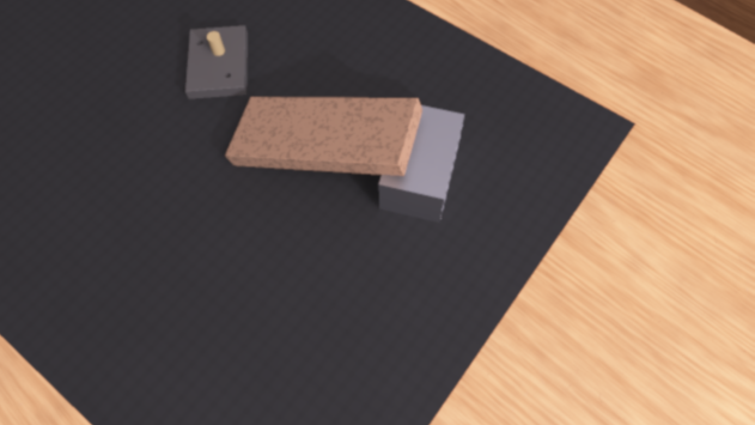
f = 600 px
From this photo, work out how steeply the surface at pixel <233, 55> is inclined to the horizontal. 0°
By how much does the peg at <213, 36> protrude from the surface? 1.9 cm
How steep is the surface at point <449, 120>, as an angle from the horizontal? 0°
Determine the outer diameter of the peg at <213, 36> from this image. 1.1 cm
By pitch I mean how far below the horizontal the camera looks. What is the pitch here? 64°
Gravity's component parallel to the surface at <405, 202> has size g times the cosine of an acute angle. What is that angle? 0°
